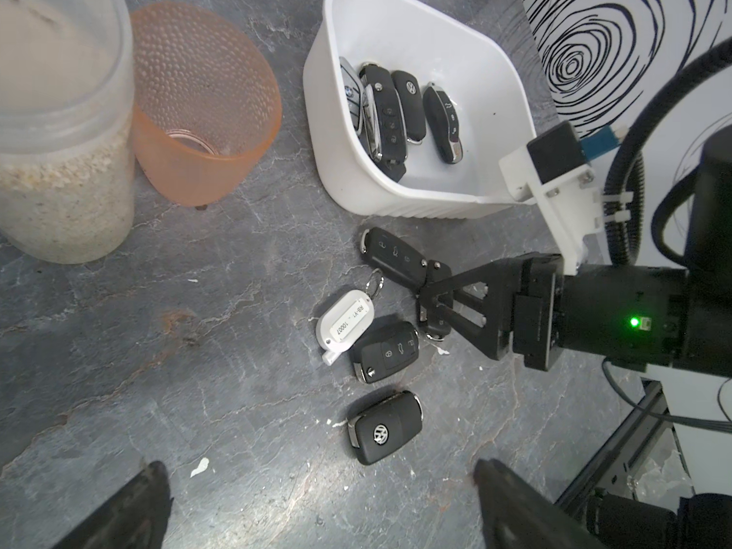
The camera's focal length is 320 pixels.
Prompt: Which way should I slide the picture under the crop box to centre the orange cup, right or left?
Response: right

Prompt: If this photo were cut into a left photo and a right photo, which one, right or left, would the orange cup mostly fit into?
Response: left

